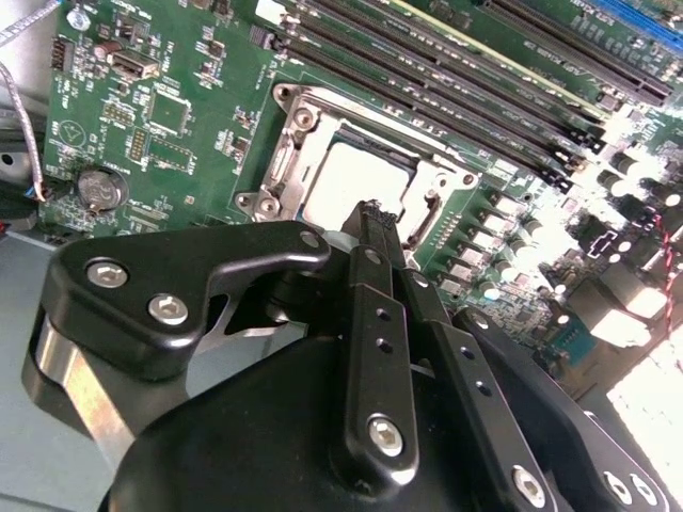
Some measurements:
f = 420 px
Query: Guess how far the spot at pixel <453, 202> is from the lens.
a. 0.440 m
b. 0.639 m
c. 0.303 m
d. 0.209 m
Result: d
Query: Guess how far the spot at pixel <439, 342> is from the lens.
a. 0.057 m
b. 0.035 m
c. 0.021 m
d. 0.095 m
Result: d
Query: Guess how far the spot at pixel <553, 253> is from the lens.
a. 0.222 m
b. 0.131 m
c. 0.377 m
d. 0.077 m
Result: a
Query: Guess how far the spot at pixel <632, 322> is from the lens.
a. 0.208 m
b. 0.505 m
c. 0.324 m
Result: a
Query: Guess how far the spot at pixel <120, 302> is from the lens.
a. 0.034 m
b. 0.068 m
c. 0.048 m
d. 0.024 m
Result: b
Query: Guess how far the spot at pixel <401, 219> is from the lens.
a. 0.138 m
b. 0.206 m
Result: b
